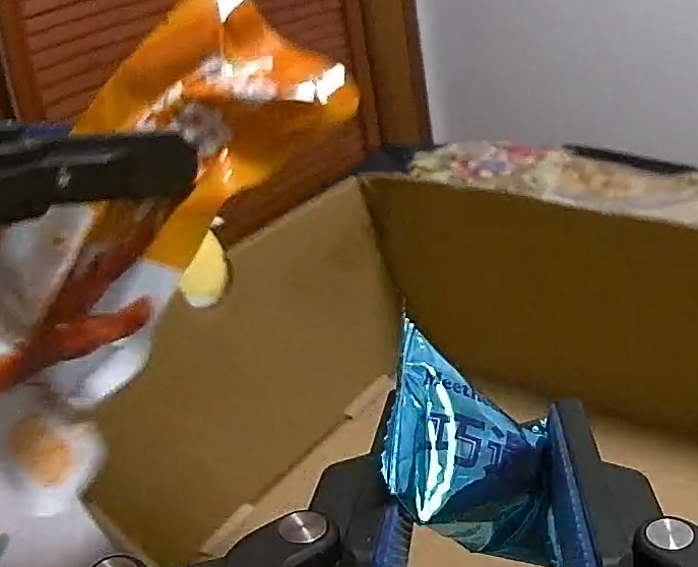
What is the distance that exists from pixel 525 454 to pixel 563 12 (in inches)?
80.59

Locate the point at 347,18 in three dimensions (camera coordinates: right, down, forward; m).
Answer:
(-0.018, -0.519, 1.162)

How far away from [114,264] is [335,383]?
0.691ft

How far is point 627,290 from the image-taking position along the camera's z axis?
0.274 m

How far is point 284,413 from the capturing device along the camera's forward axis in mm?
336

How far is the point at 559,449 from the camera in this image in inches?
3.83

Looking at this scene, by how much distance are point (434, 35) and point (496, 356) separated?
6.839ft

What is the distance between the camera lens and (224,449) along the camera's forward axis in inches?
12.20

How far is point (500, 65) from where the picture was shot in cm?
207.7

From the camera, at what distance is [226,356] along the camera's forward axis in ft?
1.008

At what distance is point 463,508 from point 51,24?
0.860 metres

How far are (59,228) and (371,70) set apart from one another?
116.5 cm

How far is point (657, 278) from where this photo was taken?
0.260 metres

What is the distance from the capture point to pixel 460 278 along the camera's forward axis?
1.128ft

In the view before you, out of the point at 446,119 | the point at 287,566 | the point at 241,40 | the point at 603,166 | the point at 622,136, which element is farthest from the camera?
the point at 446,119

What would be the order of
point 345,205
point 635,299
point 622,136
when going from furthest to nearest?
point 622,136 > point 345,205 > point 635,299

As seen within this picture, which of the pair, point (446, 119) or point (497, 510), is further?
point (446, 119)

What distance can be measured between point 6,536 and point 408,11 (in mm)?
2155

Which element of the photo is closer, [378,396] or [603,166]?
[378,396]

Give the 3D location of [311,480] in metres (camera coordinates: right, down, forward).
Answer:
(-0.023, 0.107, 0.331)

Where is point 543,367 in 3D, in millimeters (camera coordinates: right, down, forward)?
(106, 47, 332)

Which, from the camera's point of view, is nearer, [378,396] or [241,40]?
[241,40]

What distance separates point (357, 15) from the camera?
116.0 cm
